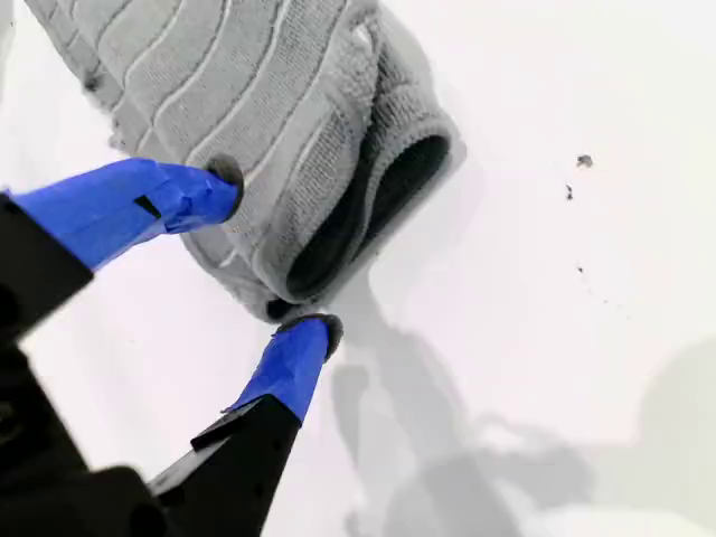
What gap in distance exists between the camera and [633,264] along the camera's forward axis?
125 millimetres

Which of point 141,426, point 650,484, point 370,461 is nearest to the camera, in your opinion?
point 650,484

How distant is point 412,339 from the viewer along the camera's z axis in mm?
163

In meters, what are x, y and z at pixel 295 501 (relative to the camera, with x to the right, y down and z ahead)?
(-0.025, 0.089, 0.194)

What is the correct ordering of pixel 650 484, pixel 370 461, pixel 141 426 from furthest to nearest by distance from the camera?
pixel 141 426, pixel 370 461, pixel 650 484

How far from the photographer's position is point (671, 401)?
121mm

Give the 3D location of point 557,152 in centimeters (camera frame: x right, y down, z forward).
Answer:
(5.2, -3.0, 13.4)

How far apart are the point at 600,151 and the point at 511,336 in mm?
54

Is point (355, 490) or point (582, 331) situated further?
point (355, 490)

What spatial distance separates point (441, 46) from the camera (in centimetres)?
15.3

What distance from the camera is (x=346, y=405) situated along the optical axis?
18.0cm

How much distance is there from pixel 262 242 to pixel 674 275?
11.0 centimetres

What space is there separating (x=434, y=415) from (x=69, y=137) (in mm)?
261

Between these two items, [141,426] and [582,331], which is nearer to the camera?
[582,331]

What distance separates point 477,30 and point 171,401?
7.98 inches

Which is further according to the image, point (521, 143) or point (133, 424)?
point (133, 424)

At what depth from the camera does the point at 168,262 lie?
23.9cm

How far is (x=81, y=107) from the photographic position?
283mm

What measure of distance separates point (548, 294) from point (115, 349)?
226mm

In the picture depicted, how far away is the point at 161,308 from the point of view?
24.3 centimetres

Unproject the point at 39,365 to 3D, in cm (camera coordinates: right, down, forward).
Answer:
(-20.7, 6.3, 32.6)

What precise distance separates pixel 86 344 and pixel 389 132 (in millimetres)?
233

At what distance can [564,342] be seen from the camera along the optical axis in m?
0.14
